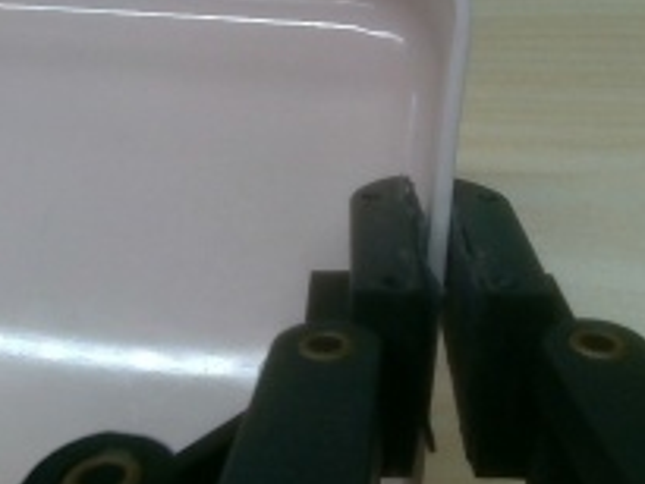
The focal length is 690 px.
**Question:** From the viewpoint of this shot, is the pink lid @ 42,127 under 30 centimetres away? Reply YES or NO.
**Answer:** YES

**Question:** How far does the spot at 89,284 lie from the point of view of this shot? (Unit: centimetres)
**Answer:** About 18.4 centimetres from the camera.

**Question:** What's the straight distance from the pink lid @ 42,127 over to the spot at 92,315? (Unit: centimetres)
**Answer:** Just about 5.6 centimetres.

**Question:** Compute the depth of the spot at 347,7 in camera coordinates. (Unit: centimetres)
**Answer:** Depth: 17.5 centimetres.

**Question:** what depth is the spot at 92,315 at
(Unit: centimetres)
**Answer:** Looks like 18.2 centimetres.

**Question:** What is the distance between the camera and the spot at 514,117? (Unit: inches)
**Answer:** 8.3 inches or so.

